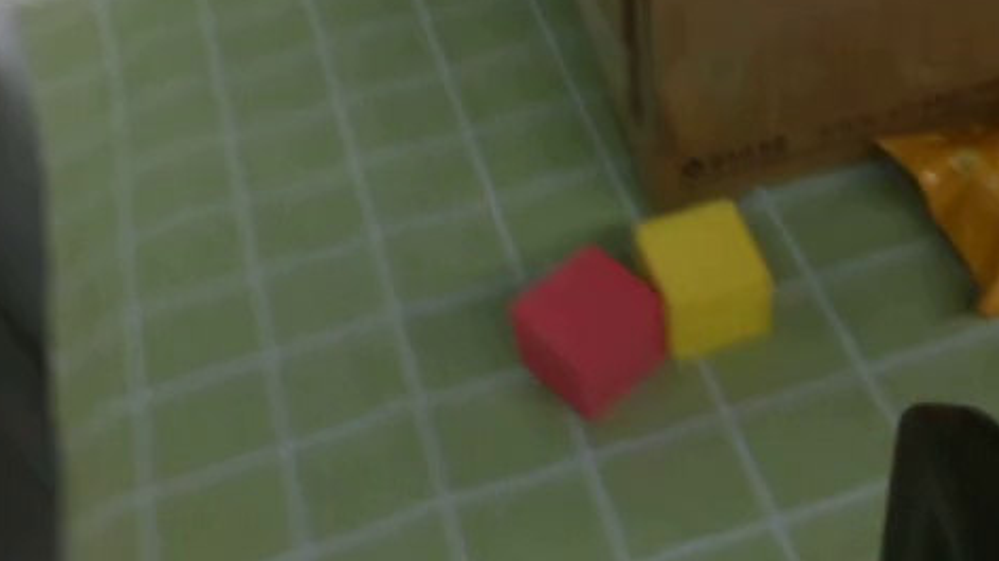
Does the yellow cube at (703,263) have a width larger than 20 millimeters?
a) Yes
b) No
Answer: a
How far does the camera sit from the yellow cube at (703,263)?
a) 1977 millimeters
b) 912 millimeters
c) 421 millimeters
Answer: c
